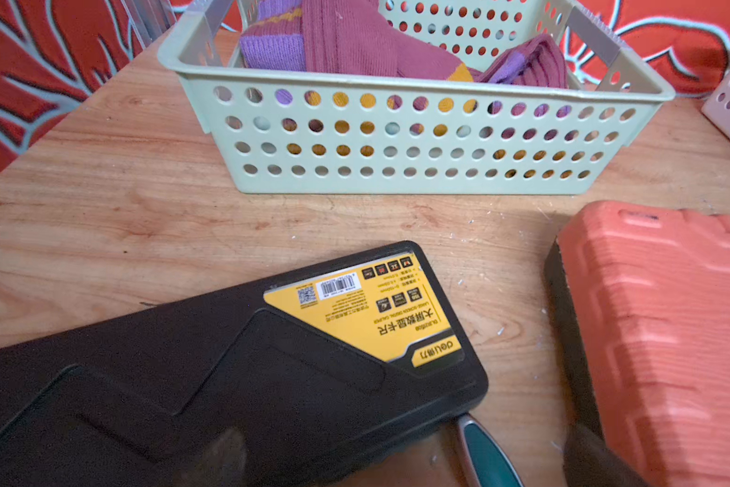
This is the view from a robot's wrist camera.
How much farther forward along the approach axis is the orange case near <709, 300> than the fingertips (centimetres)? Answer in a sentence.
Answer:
Looking down the gripper's axis, the fingertips are behind the orange case near <709, 300> by 5.3 cm.
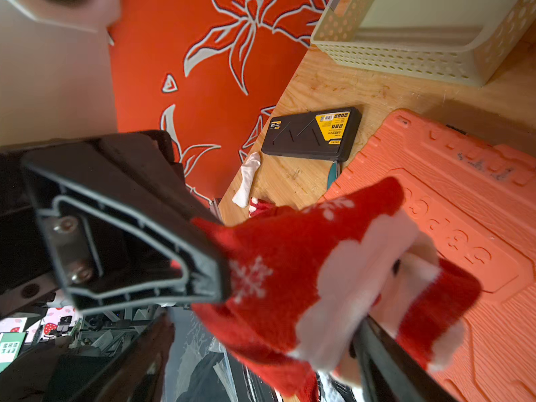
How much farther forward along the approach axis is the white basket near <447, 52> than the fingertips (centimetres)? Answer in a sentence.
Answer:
Looking down the gripper's axis, the fingertips are behind the white basket near <447, 52> by 22.1 cm.
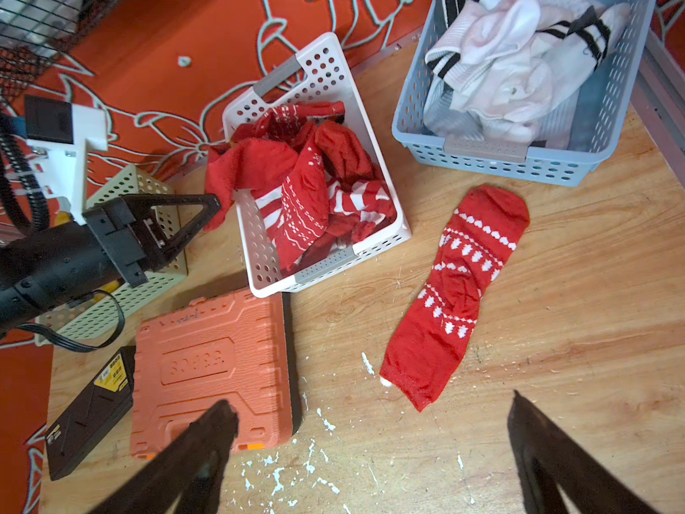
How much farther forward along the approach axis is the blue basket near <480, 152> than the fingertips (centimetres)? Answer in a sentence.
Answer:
Looking down the gripper's axis, the fingertips are behind the blue basket near <480, 152> by 23.8 cm.
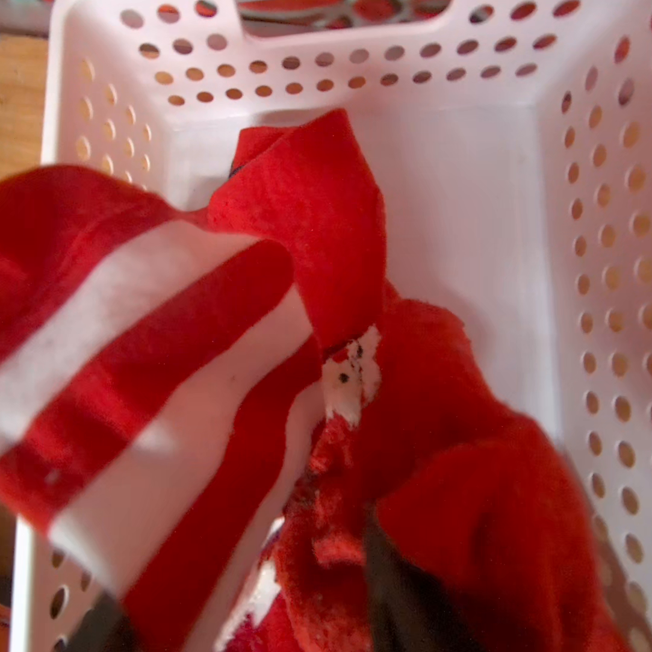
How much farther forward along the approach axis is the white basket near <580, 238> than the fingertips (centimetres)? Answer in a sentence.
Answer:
Looking down the gripper's axis, the fingertips are behind the white basket near <580, 238> by 10.1 cm.
